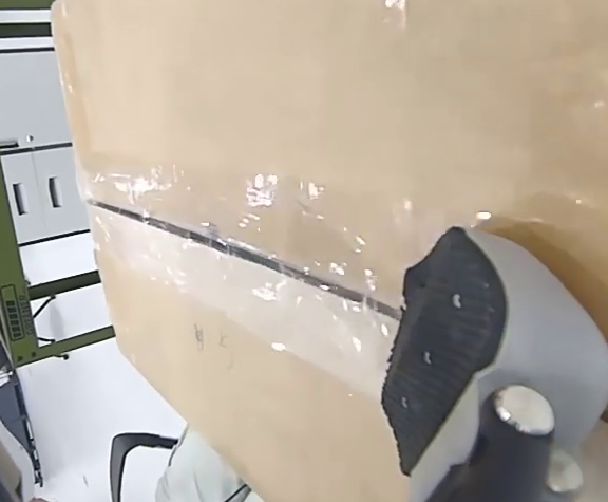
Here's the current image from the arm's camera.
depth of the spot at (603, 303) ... 9.2 cm
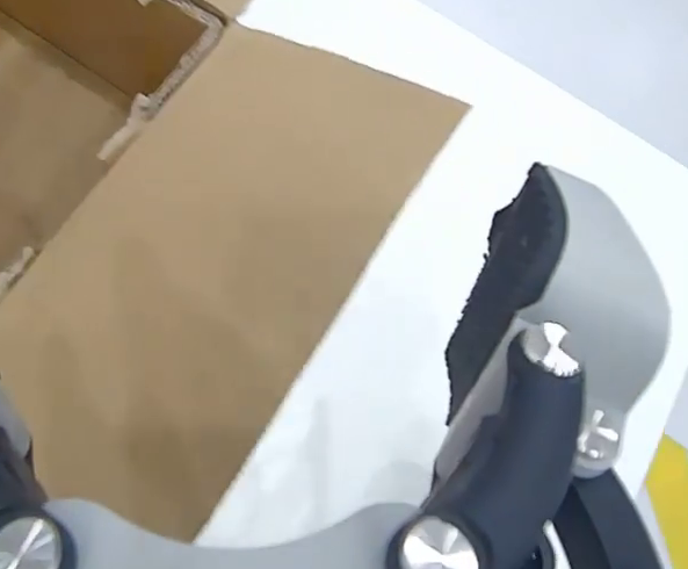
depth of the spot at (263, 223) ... 20.0 cm
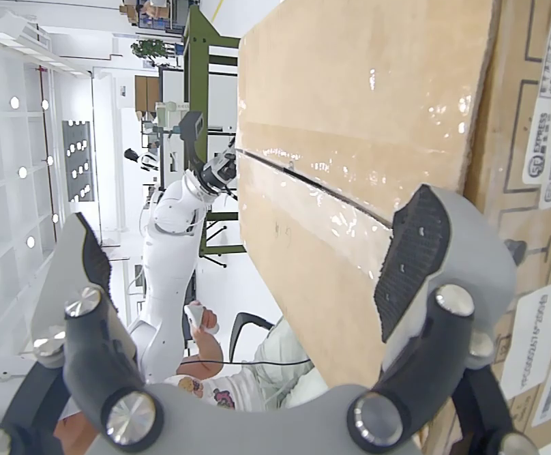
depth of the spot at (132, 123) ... 575.0 cm
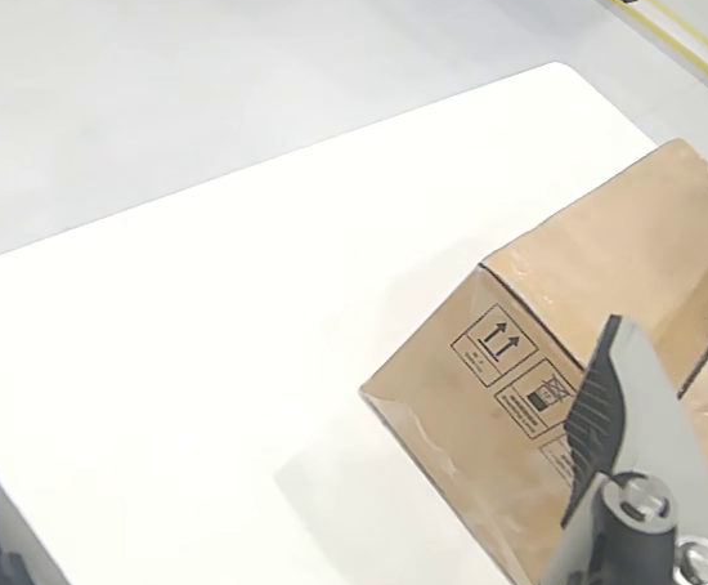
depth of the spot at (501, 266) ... 33.6 cm
